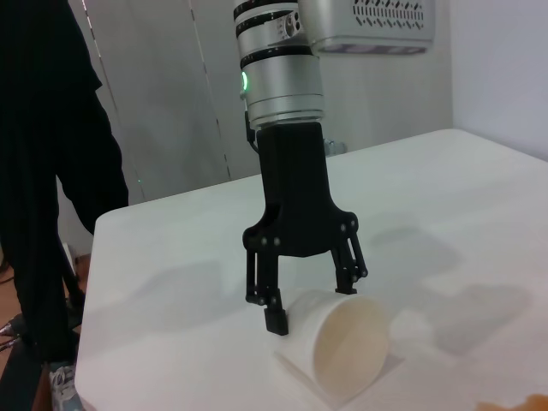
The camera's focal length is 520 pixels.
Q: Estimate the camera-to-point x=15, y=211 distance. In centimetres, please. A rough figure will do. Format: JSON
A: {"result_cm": 126}
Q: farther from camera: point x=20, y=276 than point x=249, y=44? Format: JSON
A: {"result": true}
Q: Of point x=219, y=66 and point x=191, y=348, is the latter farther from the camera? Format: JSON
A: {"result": false}
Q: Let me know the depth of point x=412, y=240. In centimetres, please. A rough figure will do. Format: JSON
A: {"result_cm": 57}
